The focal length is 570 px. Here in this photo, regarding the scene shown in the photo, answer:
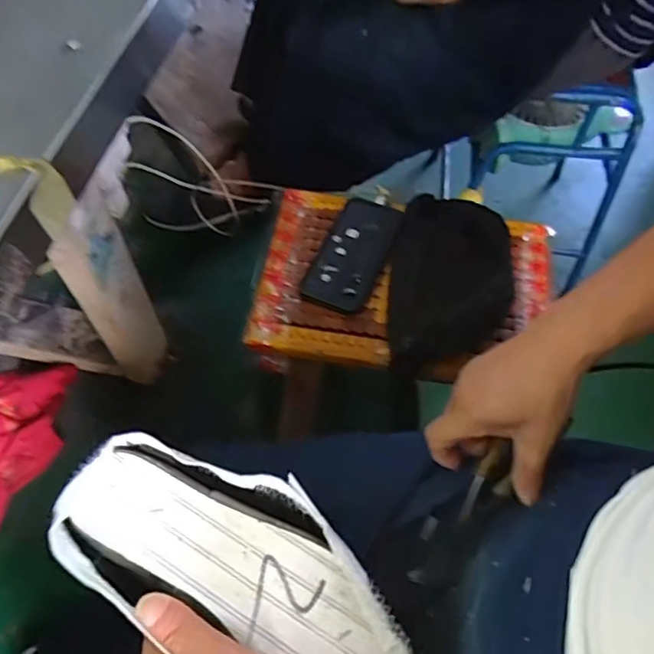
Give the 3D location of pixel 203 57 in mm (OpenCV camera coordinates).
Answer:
(-335, -732, 1538)

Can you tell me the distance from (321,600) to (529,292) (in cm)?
47.5

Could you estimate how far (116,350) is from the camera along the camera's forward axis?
937mm

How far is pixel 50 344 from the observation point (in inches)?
41.72

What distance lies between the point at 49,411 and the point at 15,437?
70 mm

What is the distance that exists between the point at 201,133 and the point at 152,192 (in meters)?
0.227

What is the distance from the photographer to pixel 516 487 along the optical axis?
0.436 m

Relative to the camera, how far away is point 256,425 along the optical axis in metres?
1.138

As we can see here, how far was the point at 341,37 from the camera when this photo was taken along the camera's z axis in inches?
32.59

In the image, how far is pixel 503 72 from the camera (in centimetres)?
84.3

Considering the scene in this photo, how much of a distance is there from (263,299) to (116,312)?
31.8 cm

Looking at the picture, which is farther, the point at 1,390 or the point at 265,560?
the point at 1,390

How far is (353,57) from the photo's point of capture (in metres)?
0.855

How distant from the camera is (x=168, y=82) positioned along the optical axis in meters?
1.447

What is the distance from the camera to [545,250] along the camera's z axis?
0.743 m

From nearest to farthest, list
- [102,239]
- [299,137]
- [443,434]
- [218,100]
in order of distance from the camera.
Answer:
[443,434] → [102,239] → [299,137] → [218,100]

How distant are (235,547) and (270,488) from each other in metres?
0.044

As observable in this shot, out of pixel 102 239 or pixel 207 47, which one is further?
pixel 207 47

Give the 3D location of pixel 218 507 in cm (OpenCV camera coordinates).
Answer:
(-7.2, 12.0, 37.8)

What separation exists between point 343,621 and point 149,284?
1.061m

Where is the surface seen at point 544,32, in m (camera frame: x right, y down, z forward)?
(0.310, -0.419, 0.808)

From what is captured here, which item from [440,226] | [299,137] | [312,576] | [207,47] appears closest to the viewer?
[312,576]

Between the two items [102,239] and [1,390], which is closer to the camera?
[102,239]
